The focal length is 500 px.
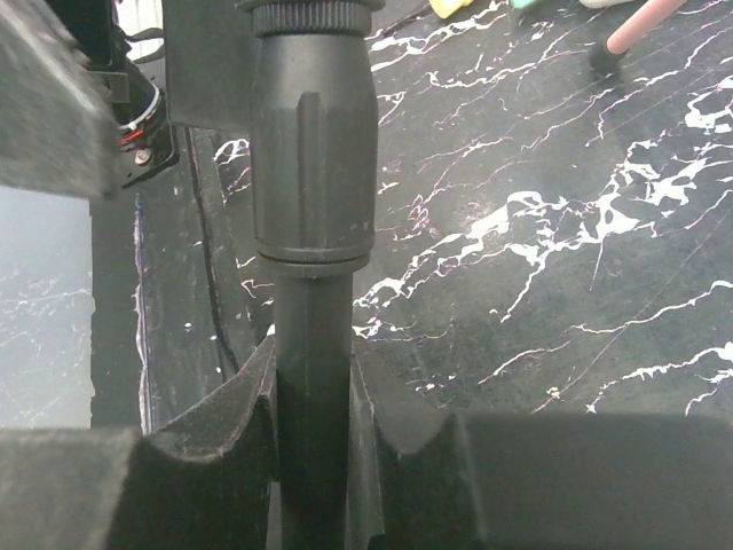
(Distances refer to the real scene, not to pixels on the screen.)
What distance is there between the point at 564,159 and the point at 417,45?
0.586 feet

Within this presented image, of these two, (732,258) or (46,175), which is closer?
(46,175)

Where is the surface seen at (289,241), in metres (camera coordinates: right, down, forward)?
(-0.015, -0.006, 0.094)

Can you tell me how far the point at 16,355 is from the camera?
16.99 inches

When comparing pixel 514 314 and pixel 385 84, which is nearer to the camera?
pixel 514 314

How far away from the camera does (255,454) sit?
0.07 metres

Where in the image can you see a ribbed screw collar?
(313,18)

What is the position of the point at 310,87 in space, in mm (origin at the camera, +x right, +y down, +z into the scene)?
(-10, -32, 85)

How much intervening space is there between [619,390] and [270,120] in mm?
242

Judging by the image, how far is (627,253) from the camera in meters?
0.29

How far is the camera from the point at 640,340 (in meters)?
0.27

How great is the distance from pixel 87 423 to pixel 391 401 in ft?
1.20

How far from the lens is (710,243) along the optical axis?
281 millimetres

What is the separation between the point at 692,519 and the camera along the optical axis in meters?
0.03

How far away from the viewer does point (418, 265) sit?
33.4cm

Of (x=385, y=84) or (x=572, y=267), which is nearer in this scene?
(x=572, y=267)

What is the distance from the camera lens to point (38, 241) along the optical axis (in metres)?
0.50

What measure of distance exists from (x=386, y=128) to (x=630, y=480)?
0.39 metres
